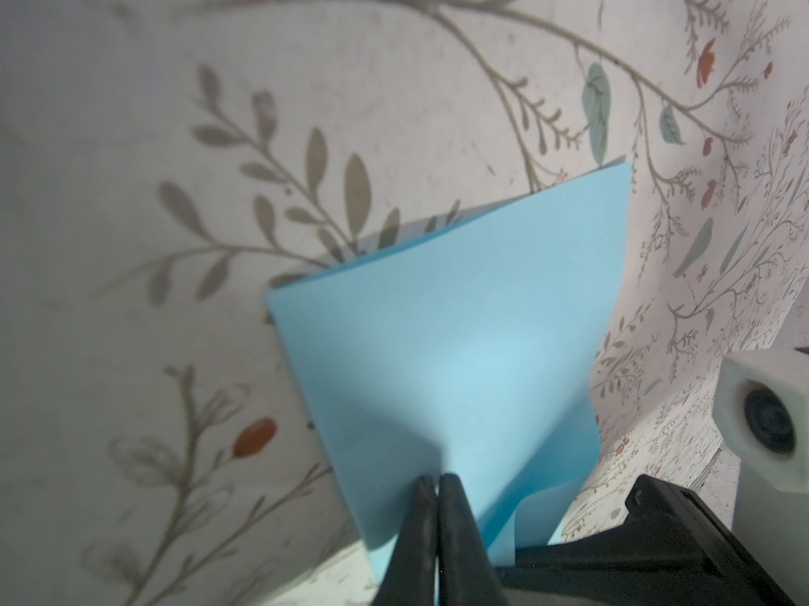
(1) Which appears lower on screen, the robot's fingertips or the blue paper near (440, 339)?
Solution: The robot's fingertips are lower in the image.
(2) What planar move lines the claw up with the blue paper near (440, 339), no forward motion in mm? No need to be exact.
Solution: Shift it 1 millimeter to the right and 45 millimeters up.
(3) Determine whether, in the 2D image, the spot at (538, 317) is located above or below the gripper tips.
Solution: In the 2D image, the spot at (538, 317) is above the gripper tips.
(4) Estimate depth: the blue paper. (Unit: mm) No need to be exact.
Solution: 77 millimeters from the camera.
